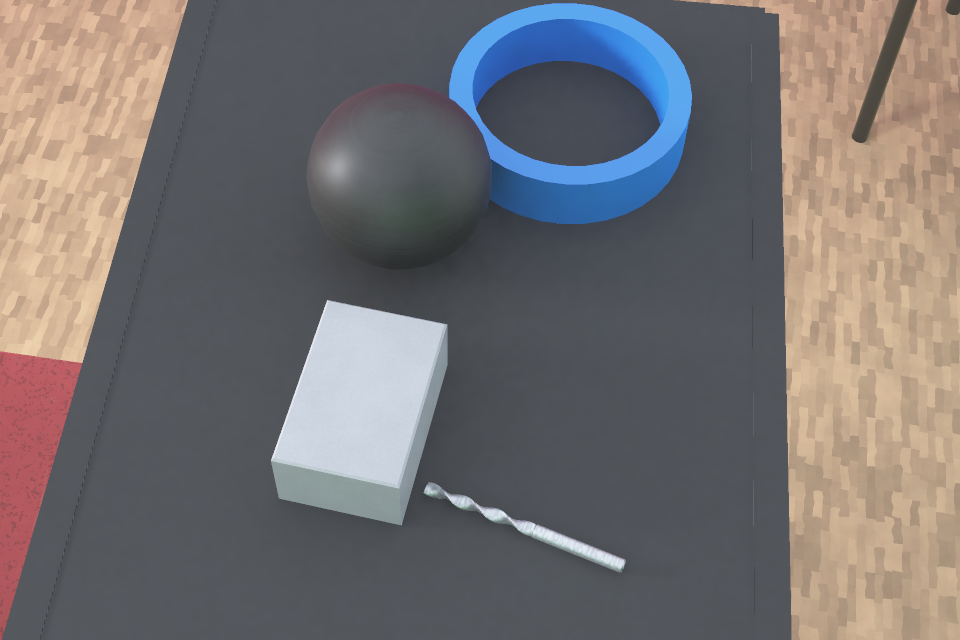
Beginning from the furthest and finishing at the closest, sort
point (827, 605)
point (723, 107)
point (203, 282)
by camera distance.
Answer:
1. point (827, 605)
2. point (723, 107)
3. point (203, 282)

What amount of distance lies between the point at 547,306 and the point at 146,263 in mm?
150

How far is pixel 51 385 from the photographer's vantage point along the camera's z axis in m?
1.199

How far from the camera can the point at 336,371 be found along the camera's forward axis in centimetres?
49.2

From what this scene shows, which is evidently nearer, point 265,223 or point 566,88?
point 265,223

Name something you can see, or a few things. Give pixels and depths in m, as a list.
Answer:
- ball (399,176): 0.498 m

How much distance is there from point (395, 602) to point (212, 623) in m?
0.059

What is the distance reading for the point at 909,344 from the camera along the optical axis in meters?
2.323

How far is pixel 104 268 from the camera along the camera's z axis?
7.798 feet

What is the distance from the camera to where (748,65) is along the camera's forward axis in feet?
2.002

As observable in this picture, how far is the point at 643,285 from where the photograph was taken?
54.8 cm

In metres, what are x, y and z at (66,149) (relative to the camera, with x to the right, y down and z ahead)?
(-0.705, -0.291, 2.512)

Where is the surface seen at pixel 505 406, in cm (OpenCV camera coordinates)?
(0.9, 3.0, 51.8)

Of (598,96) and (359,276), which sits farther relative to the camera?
(598,96)

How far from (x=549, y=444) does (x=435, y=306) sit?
7.0 centimetres

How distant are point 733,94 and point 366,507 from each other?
238mm

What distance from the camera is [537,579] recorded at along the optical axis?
1.582ft

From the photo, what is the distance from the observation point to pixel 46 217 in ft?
7.978
